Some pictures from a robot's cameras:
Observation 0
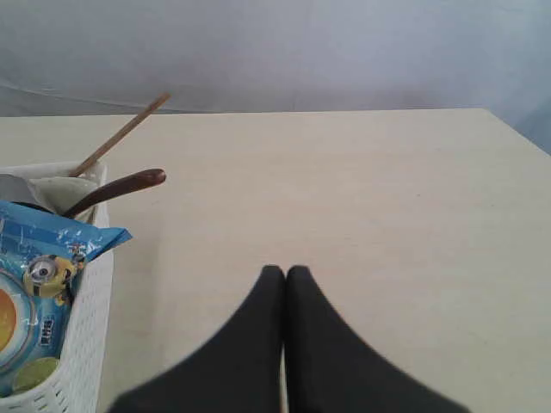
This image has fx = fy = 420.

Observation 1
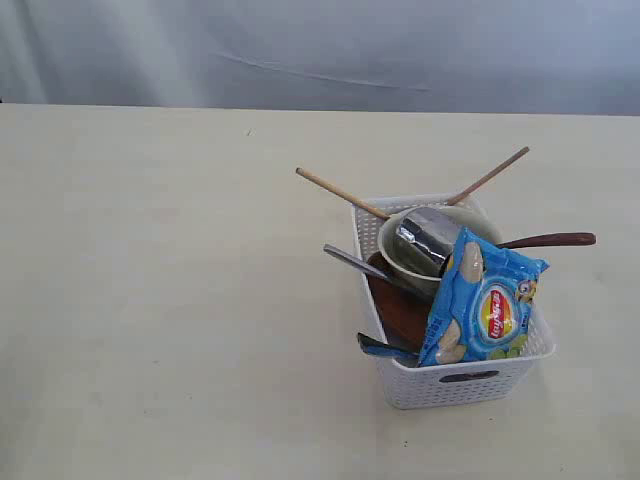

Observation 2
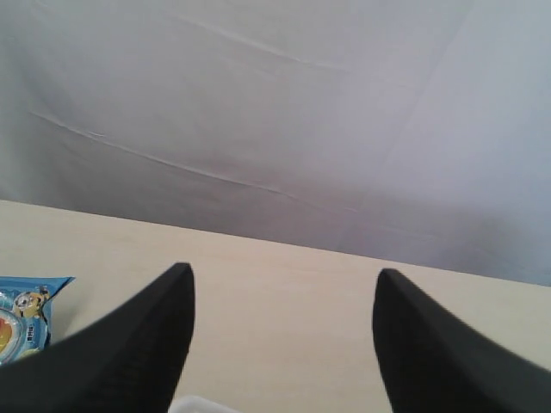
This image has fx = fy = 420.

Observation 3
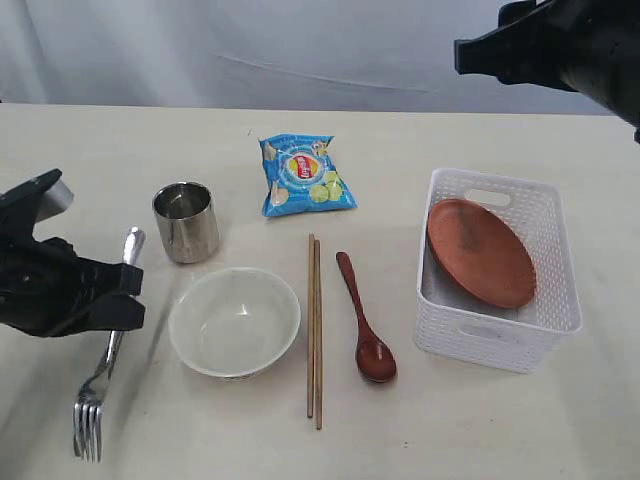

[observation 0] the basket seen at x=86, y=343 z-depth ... 24.9 centimetres.
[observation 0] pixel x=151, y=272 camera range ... 38.0 centimetres.
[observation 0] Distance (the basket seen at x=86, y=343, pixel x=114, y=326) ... 8.3 centimetres.
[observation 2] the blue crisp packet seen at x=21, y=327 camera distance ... 36.4 centimetres.
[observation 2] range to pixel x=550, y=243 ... 93.5 centimetres.
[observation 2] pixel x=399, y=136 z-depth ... 80.1 centimetres.
